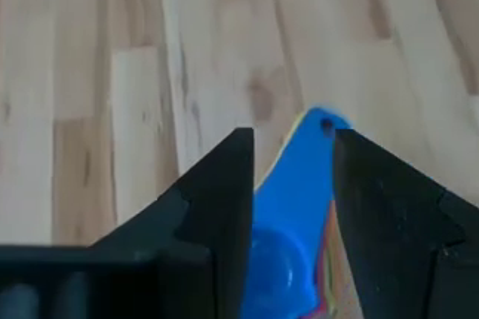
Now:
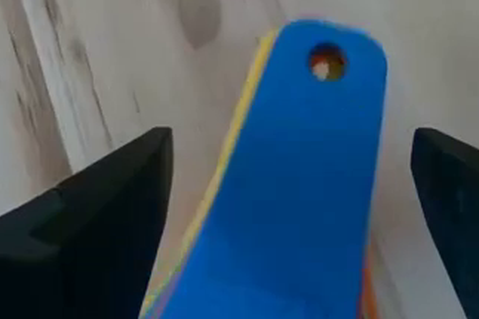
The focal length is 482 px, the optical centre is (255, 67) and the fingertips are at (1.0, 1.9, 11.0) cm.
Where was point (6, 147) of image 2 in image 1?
[146, 154]
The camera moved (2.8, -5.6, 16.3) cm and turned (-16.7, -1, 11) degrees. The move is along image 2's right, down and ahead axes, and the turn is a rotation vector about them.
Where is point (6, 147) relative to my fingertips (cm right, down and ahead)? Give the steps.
Match in image 1: (146, 154)
Lens distortion: small
Without the rotation = (146, 154) rotated by (16.7, 1, -11) degrees = (161, 31)
Parallax in x = 161 − 6 = 155 px
Pixels from centre = 161 − 255 = -94 px
Depth = (focal length × move right − pixels from centre × move ahead) ÷ parallax = (482 × 2.8 − (-94) × 16.3) ÷ 155 = (1349.6 − (-1532.2)) ÷ 155 = 2881.8 ÷ 155 = 18.6 cm
Right of the camera = (x − centre x) × depth ÷ focal length = (6 − 255) × 18.6 ÷ 482 = -9.6 cm
Down from the camera = (y − centre y) × depth ÷ focal length = (147 − 67) × 18.6 ÷ 482 = 3.1 cm
From the fingertips = (right, down, depth) − fingertips = (-9.6, 3.1, 18.6) − (1.0, 1.9, 11.0) = (-10.6, 1.2, 7.6) cm
Between the fingers? no
